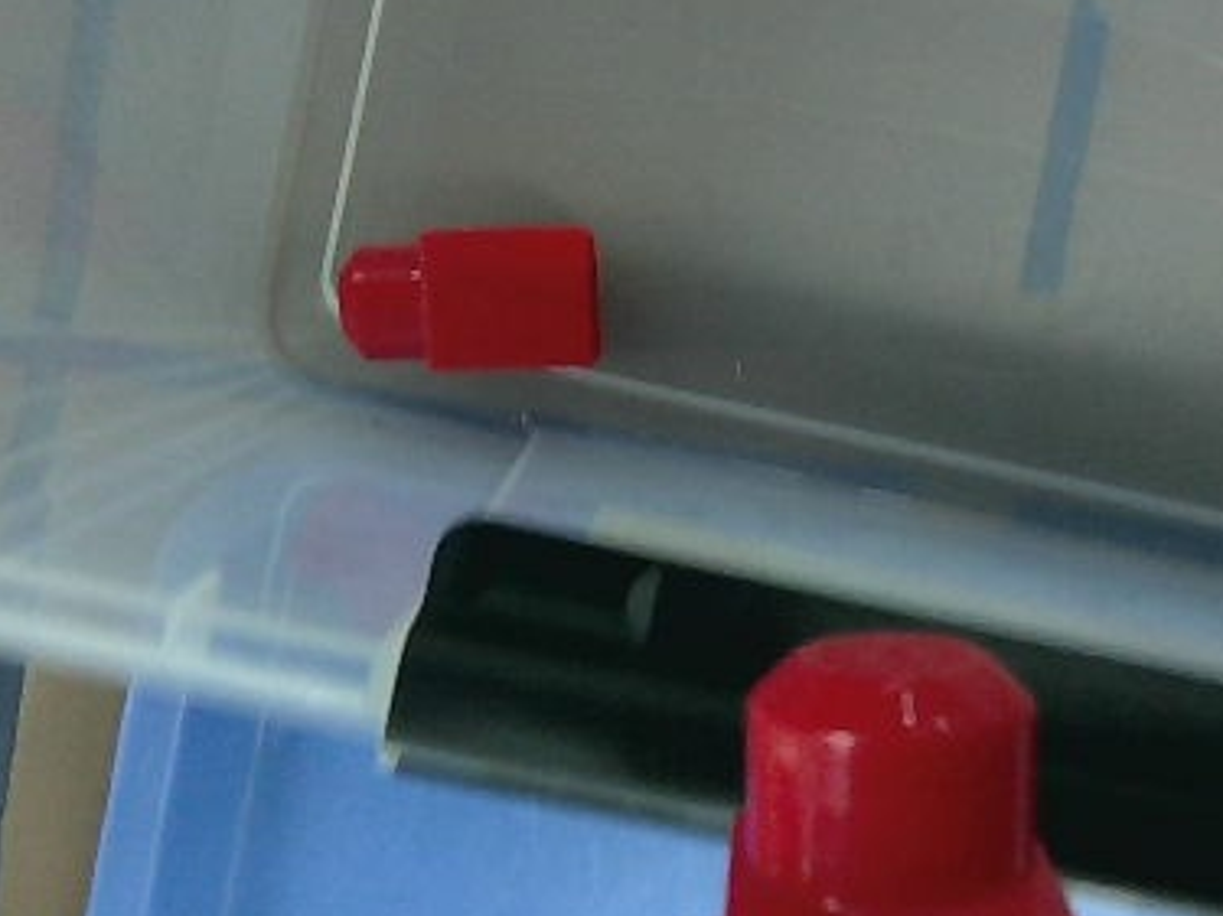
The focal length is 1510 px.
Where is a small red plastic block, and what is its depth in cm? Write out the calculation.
Location: (497, 298)
Endpoints: (340, 299), (598, 299)
Size in pixels = 598 - 340 = 258 px
Actual size ~ 5.7 cm
Distance from the camera = focal length * actual size / size in pixels = 1510 * 5.7 / 258 = 33.4 cm
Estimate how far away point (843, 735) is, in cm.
13.9
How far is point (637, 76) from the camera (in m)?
0.358
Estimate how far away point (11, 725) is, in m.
0.372
